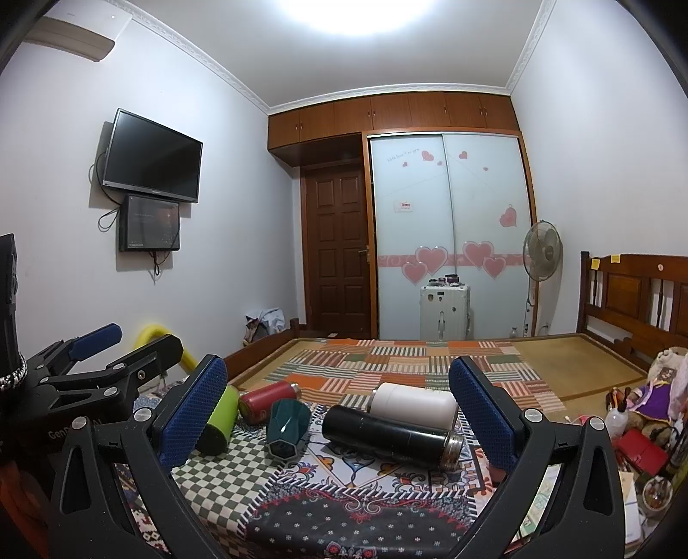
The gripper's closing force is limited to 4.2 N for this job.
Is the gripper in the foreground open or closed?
Open
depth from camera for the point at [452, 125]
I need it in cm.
Approx. 195cm.
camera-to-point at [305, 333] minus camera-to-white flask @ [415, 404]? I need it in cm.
Approx. 273cm.
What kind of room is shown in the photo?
A bedroom
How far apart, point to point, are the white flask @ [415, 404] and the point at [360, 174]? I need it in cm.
Approx. 291cm.
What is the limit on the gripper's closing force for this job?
The closing force is limited to 4.2 N.
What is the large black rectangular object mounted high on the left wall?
A flat-screen TV
